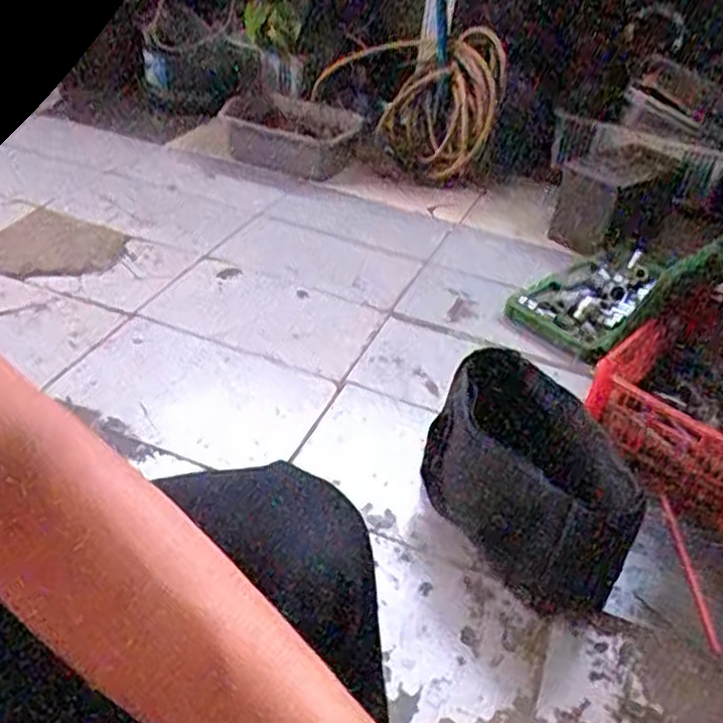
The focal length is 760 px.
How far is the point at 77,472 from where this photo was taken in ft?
0.984

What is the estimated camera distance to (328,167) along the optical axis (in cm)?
178.2

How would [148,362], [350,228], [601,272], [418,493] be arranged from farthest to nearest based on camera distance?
[350,228] → [601,272] → [148,362] → [418,493]

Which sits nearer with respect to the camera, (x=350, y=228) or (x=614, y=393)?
(x=614, y=393)

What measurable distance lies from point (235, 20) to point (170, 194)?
542 millimetres

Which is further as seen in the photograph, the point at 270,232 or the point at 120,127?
the point at 120,127

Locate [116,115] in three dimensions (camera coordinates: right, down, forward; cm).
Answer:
(-59.9, -60.2, 186.6)

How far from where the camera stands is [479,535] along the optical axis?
1002mm

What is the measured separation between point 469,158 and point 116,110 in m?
0.870

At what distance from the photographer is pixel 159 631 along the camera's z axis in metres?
0.287

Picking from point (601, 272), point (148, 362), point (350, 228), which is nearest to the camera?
point (148, 362)

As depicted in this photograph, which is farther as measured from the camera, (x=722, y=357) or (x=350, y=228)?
(x=350, y=228)

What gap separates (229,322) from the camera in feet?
4.469

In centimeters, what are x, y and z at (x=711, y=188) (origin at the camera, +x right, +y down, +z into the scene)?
(62.6, -30.9, 136.6)

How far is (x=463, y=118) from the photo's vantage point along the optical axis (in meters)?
1.759

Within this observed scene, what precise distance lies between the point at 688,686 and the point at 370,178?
124.8 centimetres

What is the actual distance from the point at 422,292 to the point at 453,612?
69.9 cm

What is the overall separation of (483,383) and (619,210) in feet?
2.597

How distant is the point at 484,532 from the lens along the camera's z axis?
998mm

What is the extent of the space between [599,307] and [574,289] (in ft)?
0.384

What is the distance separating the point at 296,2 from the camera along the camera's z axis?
6.102 feet

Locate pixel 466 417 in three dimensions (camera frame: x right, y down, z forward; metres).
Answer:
(0.140, 0.075, 1.018)

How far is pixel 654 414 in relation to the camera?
3.629 ft
